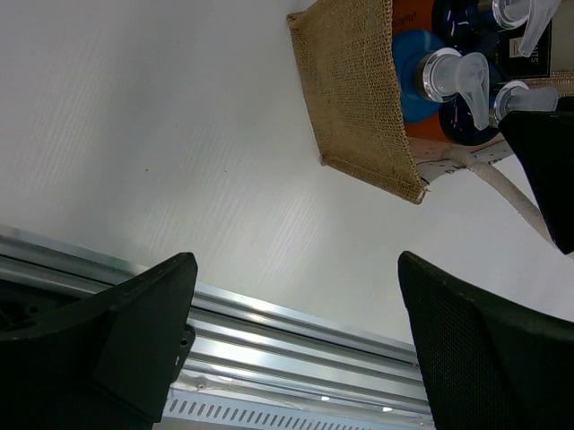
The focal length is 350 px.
(1) what depth is point column 293, row 391 at
In cm, please. Leave out the unit.
Solution: 44.1
(2) Camera distance of point column 66, row 377? In cm, please. Leave out the unit.
Solution: 6.8
(3) Where along the depth axis is point column 470, row 386, counting from the camera? In cm, please. Leave out the unit.
Solution: 8.7
